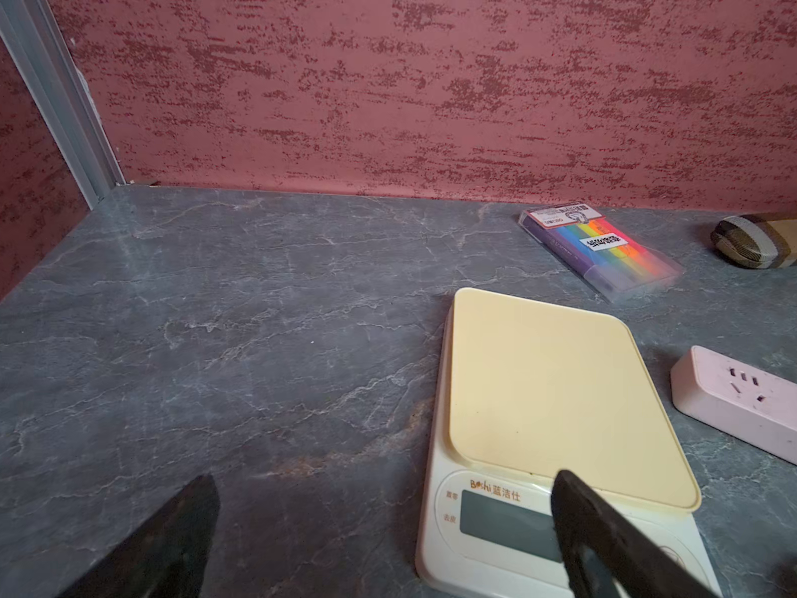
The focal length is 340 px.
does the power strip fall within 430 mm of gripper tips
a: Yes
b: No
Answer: a
